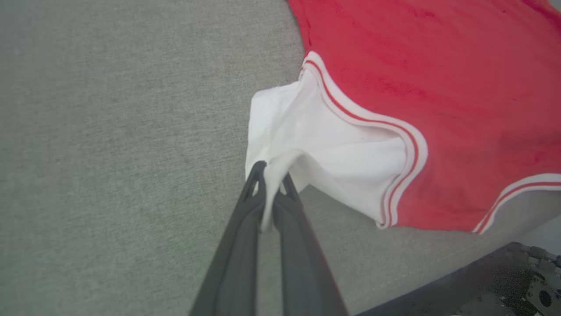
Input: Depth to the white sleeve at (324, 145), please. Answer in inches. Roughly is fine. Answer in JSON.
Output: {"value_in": 6}
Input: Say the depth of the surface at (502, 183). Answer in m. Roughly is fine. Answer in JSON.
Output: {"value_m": 0.17}
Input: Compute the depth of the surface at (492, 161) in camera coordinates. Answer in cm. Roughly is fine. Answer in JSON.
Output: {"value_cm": 17}
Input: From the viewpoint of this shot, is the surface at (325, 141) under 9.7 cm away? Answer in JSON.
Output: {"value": false}
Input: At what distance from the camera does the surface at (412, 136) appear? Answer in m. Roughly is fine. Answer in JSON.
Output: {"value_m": 0.16}
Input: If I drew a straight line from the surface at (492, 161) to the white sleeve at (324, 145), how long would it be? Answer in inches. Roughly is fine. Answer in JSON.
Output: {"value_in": 6}
